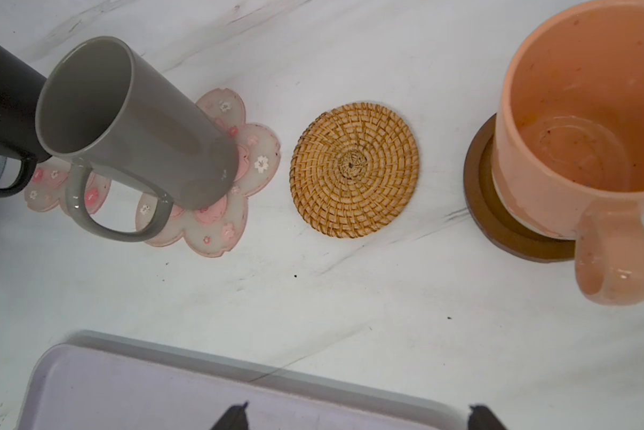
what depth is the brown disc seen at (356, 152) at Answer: 28.9 centimetres
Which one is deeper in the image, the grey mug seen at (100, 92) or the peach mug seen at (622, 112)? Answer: the grey mug
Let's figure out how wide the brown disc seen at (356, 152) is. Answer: 10.6 centimetres
